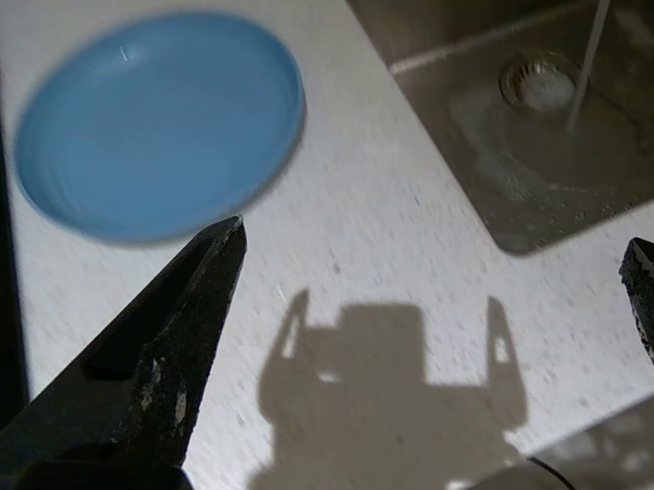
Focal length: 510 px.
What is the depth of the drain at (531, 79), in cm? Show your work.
True span ≈ 10.0 cm
Opposite edges: (501, 73), (575, 88)
Span in pixels = √((575 - 501)² + (88 - 73)²) = 76 px
Depth = focal length · true span / span in pixels = 510 · 10.0 / 76 = 67.1 cm
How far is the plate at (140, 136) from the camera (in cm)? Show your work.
True span ≈ 19.8 cm
Opposite edges: (22, 189), (296, 67)
Span in pixels = √((296 - 22)² + (189 - 67)²) = 300 px
Depth = focal length · true span / span in pixels = 510 · 19.8 / 300 = 33.7 cm
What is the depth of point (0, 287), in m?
0.32
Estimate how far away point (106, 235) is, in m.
0.32
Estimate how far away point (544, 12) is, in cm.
71.5
